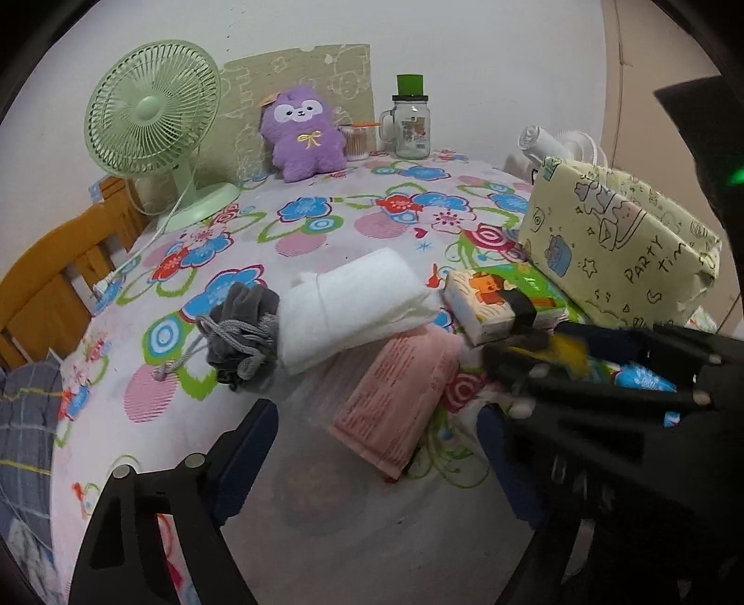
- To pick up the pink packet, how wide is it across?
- The pink packet: about 3.9 cm.
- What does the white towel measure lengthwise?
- 8.3 cm end to end.
